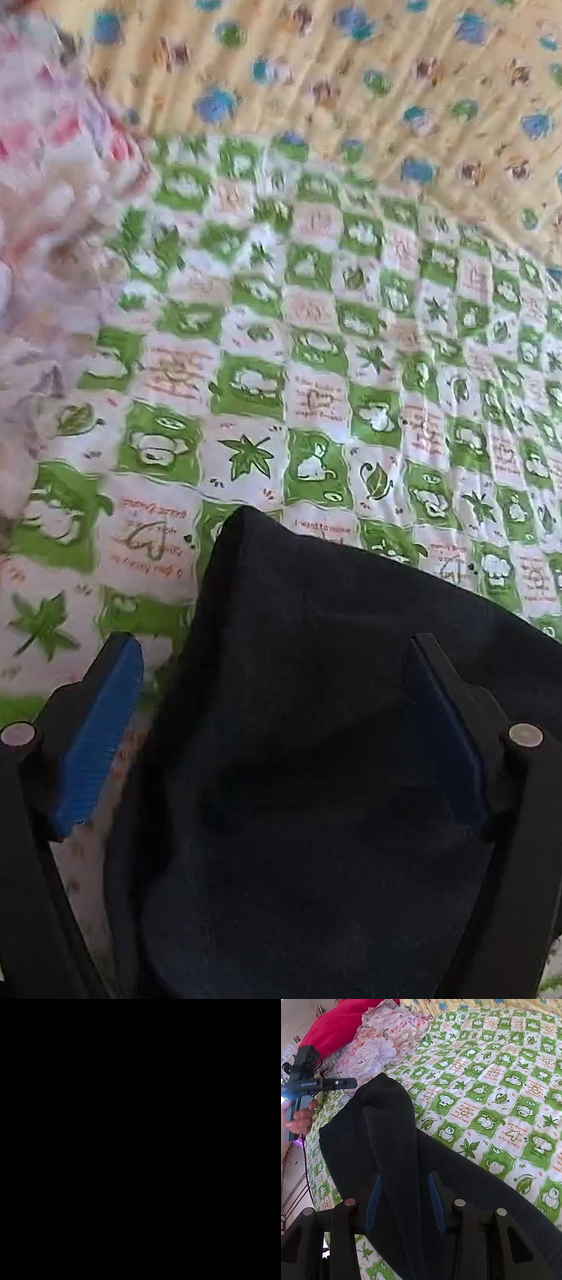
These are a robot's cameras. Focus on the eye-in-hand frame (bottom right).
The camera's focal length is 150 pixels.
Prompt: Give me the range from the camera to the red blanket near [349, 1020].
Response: That's 14.0 in.

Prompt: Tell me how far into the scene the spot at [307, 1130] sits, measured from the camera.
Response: It's about 9.7 in away.

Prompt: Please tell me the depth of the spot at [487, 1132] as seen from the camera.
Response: Close to 6.7 in.

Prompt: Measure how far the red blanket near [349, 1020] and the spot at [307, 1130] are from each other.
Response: Somewhere around 17.5 in.

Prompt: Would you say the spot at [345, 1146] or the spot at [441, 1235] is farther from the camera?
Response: The spot at [345, 1146] is further.

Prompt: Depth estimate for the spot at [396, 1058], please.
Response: 16.1 in from the camera.

